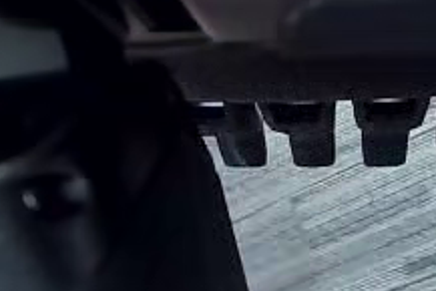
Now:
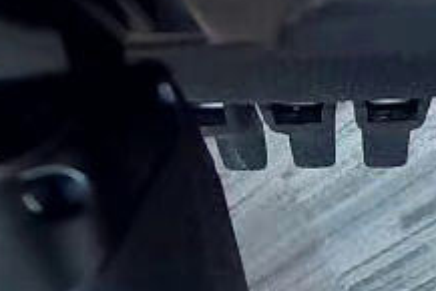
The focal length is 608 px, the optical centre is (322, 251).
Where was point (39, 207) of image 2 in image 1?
on the gripper
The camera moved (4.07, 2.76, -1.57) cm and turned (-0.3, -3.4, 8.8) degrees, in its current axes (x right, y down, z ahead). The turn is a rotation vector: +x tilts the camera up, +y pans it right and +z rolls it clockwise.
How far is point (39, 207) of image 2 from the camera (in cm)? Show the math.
Same point in image 1: it moves with the camera, so can't triangulate
Depth: about 4.5 cm
